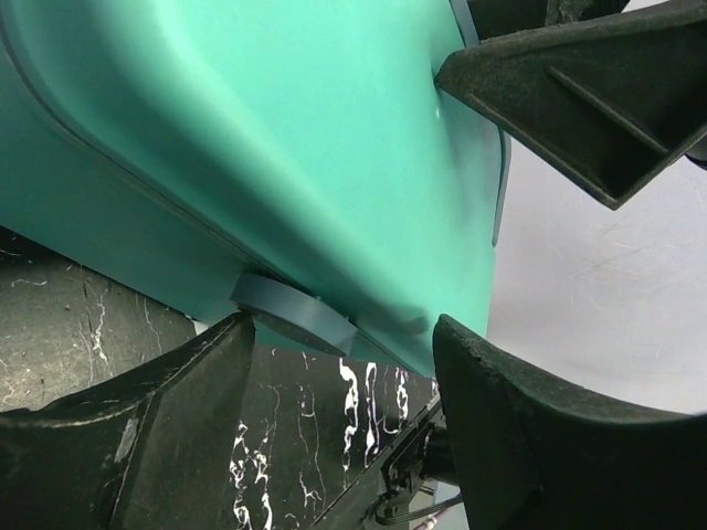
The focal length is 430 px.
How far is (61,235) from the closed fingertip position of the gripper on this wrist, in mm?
107

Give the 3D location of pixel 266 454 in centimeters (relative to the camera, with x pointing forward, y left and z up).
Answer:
(30.4, 5.6, -13.2)

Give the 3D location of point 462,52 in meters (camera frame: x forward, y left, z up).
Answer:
(0.145, -0.039, 0.073)

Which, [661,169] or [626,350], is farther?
[626,350]

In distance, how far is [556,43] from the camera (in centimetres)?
13.7

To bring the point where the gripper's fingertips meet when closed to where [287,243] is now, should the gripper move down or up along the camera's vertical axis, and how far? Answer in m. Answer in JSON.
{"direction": "up", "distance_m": 0.025}

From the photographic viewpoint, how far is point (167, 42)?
0.224ft

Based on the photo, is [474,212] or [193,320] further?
[193,320]

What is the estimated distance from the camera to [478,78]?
148 mm

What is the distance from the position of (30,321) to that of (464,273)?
7.25 inches

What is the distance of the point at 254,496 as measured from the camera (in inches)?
11.58

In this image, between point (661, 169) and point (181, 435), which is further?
point (661, 169)

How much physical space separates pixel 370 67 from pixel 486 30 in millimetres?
127

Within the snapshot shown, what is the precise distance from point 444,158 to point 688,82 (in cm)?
8.0

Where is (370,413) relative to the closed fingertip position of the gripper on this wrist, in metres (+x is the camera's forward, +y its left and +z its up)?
(0.280, -0.027, -0.126)

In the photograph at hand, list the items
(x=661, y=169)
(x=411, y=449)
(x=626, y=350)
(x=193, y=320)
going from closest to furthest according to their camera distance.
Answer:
(x=661, y=169) < (x=193, y=320) < (x=411, y=449) < (x=626, y=350)

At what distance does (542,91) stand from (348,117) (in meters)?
0.08

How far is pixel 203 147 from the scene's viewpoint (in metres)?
0.08

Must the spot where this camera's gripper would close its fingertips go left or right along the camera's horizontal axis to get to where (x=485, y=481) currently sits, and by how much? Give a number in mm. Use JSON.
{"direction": "right", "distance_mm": 31}

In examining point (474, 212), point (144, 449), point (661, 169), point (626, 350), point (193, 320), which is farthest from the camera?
point (626, 350)

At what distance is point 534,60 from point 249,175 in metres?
0.11

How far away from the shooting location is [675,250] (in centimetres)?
59.9

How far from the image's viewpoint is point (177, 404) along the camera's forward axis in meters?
0.08

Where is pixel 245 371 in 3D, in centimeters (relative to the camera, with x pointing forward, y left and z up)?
(13.6, 3.1, -3.2)

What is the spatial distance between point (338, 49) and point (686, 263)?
0.69 m

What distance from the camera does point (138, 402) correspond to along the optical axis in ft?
0.24

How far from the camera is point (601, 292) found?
65.5cm
